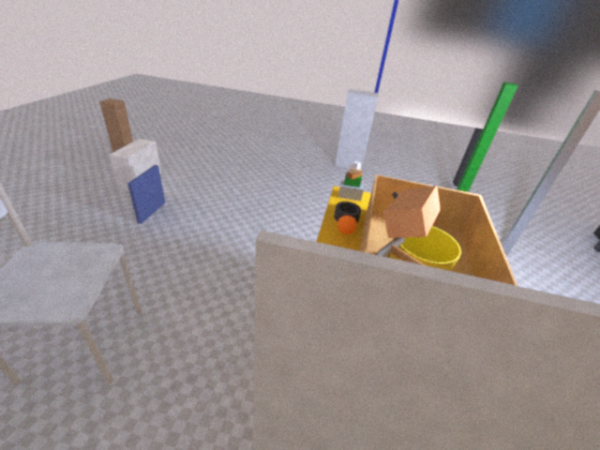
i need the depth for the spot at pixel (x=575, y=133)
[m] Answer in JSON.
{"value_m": 1.87}
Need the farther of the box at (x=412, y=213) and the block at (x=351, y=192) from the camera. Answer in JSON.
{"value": "block"}
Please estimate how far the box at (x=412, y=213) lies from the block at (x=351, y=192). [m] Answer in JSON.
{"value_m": 0.51}
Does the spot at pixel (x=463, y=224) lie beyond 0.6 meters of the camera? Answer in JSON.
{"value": true}
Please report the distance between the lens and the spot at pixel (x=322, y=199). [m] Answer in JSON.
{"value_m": 2.86}
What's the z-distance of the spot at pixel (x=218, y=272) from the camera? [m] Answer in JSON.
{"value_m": 2.01}
